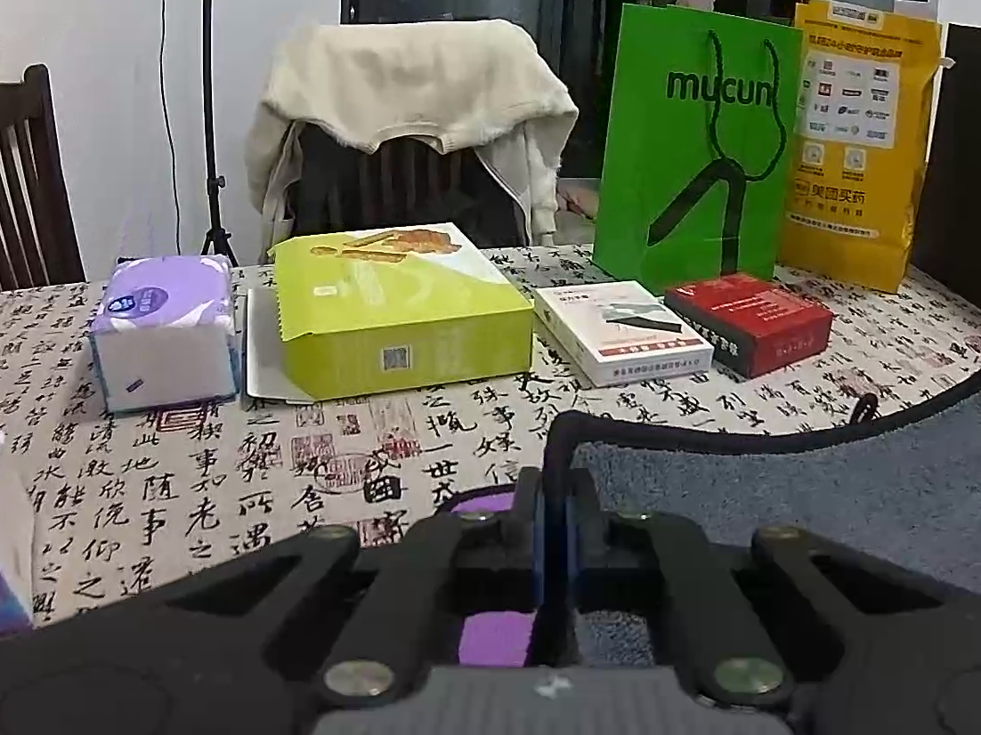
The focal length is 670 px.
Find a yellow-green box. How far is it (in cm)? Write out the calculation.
Pixel: (404, 308)
Endpoints: (280, 321), (524, 296)
Apparent size = √((524 - 280)² + (321 - 296)²) = 245 px
True size ≈ 17.0 cm
Distance from the camera = focal length · true size / apparent size = 670 · 17.0 / 245 = 46.5 cm
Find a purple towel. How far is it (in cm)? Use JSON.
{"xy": [493, 637], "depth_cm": 25.5}
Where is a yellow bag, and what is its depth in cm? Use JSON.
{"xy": [869, 67], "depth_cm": 59.8}
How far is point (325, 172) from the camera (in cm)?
126.1
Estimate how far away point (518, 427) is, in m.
0.41
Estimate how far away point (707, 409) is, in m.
0.44
